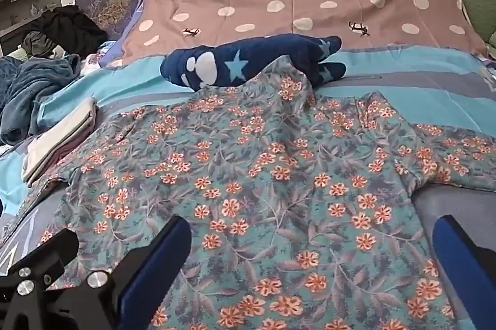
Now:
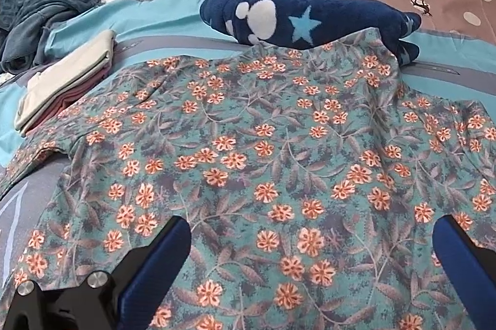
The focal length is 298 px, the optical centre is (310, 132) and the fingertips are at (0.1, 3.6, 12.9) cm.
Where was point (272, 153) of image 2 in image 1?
[208, 158]
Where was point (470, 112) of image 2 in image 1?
[370, 100]
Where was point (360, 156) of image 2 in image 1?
[267, 147]
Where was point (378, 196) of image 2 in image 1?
[279, 171]
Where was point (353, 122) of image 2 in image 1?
[266, 127]
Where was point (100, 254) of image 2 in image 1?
[91, 236]
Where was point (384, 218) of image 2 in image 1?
[284, 185]
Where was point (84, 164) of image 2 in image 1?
[80, 184]
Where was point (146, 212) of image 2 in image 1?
[123, 206]
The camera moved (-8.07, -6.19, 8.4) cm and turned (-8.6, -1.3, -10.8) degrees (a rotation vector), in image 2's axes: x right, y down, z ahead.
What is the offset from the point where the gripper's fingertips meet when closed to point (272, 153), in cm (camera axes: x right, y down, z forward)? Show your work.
In image 1: (208, 158)
Lens distortion: small
Corrected for the turn = (208, 158) rotated by (8.6, 1.3, 10.8) degrees = (216, 95)
Shift in y = 95 - 153 = -58 px
Pixels from centre = 95 - 132 = -37 px
Depth = (focal length × move down - pixels from centre × move ahead) / shift = (298 × (-6.19) - (-37) × 8.4) / (-58) = (-1844.62 - (-310.8)) / (-58) = -1533.82 / (-58) = 26.4 cm
Right of the camera = (x - centre x) × depth / focal length = (272 - 310) × 26.4 / 298 = -3.4 cm
Down from the camera = (y - centre y) × depth / focal length = (153 - 132) × 26.4 / 298 = 1.9 cm
Offset = (right, down, depth) - fingertips = (-3.4, 1.9, 26.4) - (0.1, 3.6, 12.9) = (-3.5, -1.7, 13.5) cm
If I closed now, would that point be between the fingertips? no
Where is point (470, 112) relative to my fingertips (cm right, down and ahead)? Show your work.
In image 1: (370, 100)
Lens distortion: too large to triangulate
Depth by eye ≈ 30.5 cm
Right of the camera ≈ 18.3 cm
Down from the camera ≈ -2.4 cm
Offset = (right, down, depth) - fingertips = (18.3, -2.4, 30.5) - (0.1, 3.6, 12.9) = (18.2, -6.0, 17.6) cm
If I closed now, would that point be between the fingertips? no
